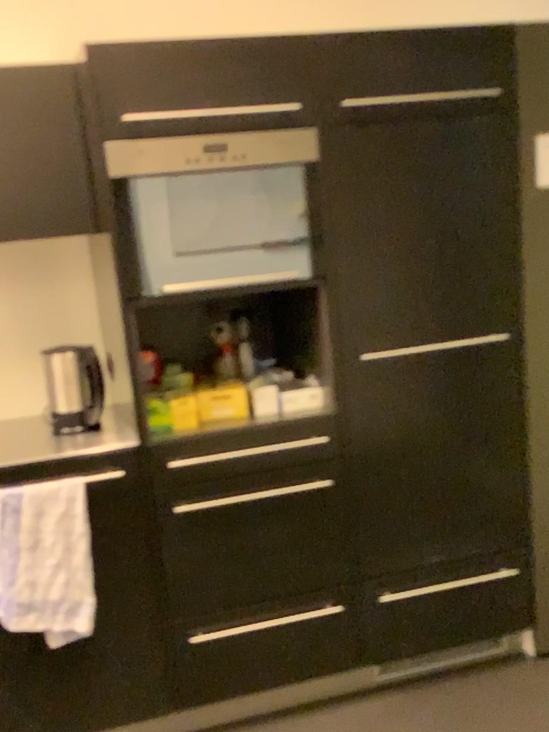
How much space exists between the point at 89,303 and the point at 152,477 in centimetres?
76

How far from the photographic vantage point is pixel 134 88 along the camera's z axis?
2.33 metres

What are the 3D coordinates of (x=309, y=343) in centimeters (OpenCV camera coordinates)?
(10, -7, 280)

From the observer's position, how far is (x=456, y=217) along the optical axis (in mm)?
2604

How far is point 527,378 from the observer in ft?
8.97

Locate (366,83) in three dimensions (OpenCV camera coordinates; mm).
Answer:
(238, -724, 2480)

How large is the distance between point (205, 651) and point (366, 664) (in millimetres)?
503

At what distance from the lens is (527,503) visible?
280 centimetres

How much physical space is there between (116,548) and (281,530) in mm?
457

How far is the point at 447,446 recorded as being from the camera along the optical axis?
8.83 feet

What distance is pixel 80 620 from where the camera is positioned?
7.97ft

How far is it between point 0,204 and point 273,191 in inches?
28.2

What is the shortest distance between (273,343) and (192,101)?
2.59 feet

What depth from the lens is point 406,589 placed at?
273cm

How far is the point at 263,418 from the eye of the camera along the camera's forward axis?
8.42 ft

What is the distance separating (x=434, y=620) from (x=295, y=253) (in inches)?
45.8

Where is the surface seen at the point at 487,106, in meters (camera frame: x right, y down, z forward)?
(0.57, -0.70, 2.59)

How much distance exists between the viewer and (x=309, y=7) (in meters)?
3.02
